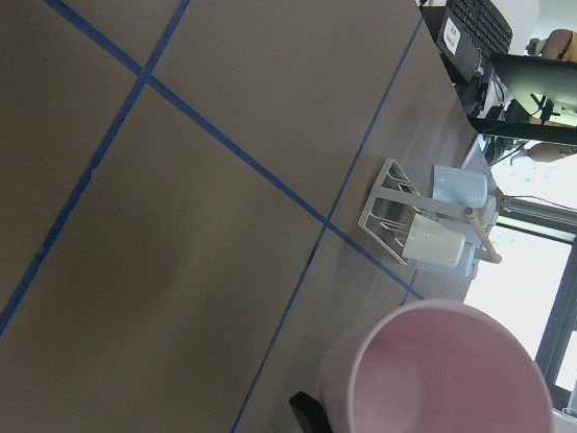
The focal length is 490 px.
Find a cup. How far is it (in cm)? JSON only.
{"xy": [432, 242], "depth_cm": 76.1}
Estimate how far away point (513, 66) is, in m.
1.053
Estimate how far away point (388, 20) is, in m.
0.764
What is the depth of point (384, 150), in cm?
84.7
